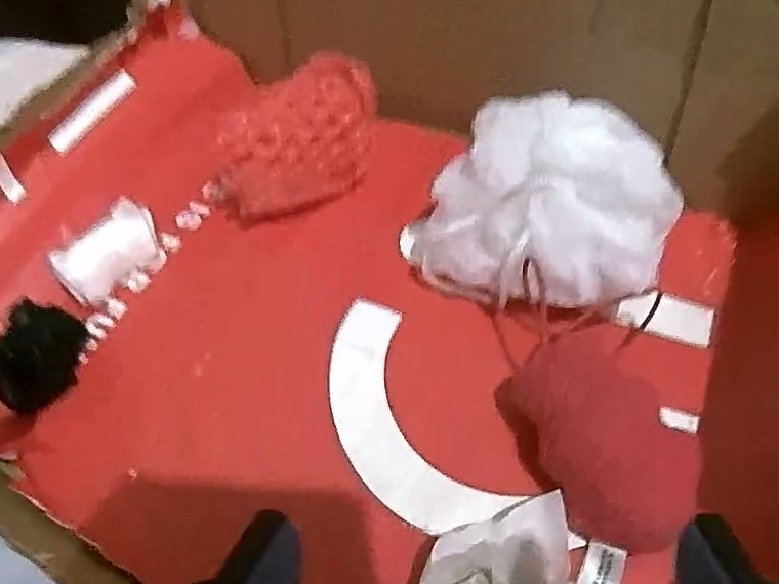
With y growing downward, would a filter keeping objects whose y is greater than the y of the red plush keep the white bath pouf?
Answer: no
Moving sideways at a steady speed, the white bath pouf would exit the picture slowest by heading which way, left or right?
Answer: left
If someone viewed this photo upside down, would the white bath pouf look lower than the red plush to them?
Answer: yes
